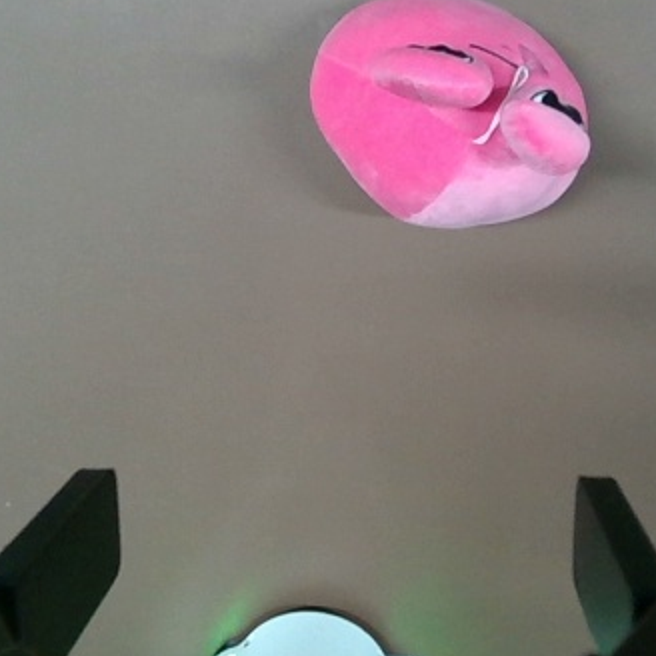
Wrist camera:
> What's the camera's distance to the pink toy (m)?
0.428 meters
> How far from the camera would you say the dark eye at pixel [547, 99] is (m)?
0.417 meters
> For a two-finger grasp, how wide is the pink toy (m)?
0.147 meters
